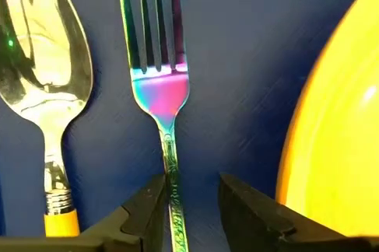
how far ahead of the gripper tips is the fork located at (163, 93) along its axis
2 cm ahead.
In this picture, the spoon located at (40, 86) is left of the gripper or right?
Left for the spoon located at (40, 86).
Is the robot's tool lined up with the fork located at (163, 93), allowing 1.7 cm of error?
No.
